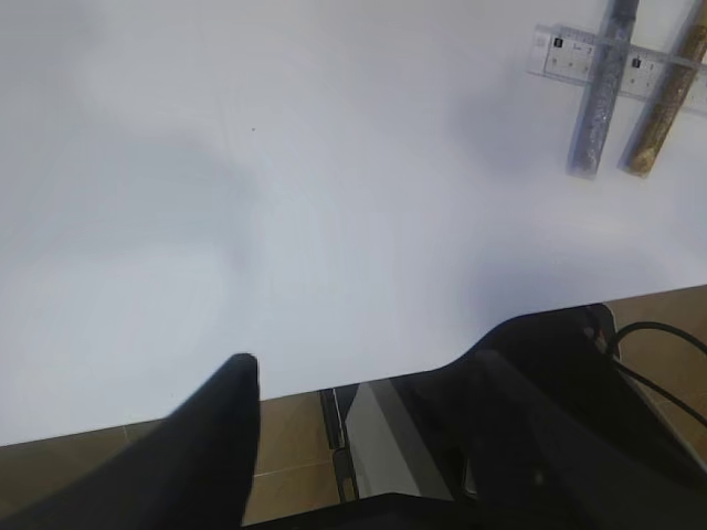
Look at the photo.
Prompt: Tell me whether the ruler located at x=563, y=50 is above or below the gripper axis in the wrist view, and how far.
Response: up by 6.5cm

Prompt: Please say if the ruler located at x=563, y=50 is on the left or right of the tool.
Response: right

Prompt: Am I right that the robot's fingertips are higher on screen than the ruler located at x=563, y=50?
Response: no

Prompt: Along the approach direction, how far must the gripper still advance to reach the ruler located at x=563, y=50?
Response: 25.5cm

